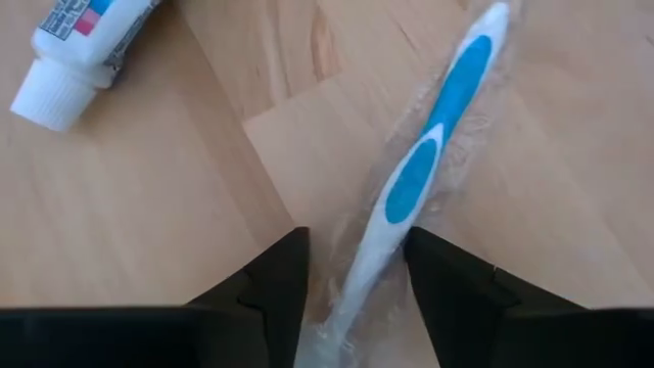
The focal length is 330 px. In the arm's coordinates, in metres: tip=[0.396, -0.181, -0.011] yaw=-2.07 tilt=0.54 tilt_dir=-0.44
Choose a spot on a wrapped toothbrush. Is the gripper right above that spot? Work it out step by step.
Wrapped toothbrush: at (414, 178)
Spot straight below the gripper: (360, 245)
Gap right in the image ≈ 0.016 m
Gap up in the image ≈ 0.019 m
Image right, in the arm's axes = (cos(yaw), sin(yaw)) = (cos(-2.07), sin(-2.07)) = (-0.479, -0.878)
Image up, in the arm's axes = (-sin(yaw), cos(yaw)) = (0.878, -0.479)
Move = gap right · image right + gap up · image up = 0.016 · (-0.479, -0.878) + 0.019 · (0.878, -0.479) = (0.009, -0.023) m
New position = tip + move = (0.396, -0.181) + (0.009, -0.023) = (0.405, -0.204) m
Length of the move = √(0.009² + (-0.023)²) = 0.025 m
Lined up (within 0.02 m)? 0.025 ≥ 0.02, so no
